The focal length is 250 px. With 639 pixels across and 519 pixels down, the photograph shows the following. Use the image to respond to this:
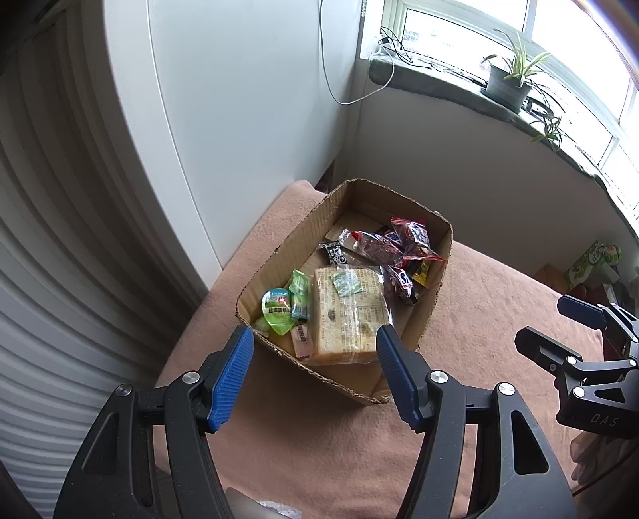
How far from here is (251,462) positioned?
0.183 meters

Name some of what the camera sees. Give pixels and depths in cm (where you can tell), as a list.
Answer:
- white cabinet (239, 100): 21.4 cm
- green package (590, 260)
- shallow cardboard box (291, 250): 28.1 cm
- potted plant (507, 83)
- wrapped bread loaf (347, 315): 24.3 cm
- green jelly cup (276, 311): 25.4 cm

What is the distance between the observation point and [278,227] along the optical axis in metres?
0.354

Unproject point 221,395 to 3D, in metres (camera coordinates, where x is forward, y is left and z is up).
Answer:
(0.071, 0.031, -0.044)

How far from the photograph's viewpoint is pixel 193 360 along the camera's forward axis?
242 mm

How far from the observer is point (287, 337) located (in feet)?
0.850

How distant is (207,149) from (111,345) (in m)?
0.335

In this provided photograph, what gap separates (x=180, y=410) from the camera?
5.7 centimetres

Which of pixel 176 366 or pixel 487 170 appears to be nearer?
pixel 176 366

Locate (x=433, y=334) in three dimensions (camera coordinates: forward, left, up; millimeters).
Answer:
(274, -149, -86)

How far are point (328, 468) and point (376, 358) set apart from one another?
12.7 cm

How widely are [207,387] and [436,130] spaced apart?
2.506 ft

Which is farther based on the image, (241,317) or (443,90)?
(443,90)

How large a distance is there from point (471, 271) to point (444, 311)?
9.8 cm

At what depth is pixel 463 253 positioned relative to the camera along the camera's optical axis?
0.350 metres

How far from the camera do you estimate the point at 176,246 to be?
0.699 feet

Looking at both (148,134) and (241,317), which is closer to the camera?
(148,134)

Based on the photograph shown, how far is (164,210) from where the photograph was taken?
17.7 cm
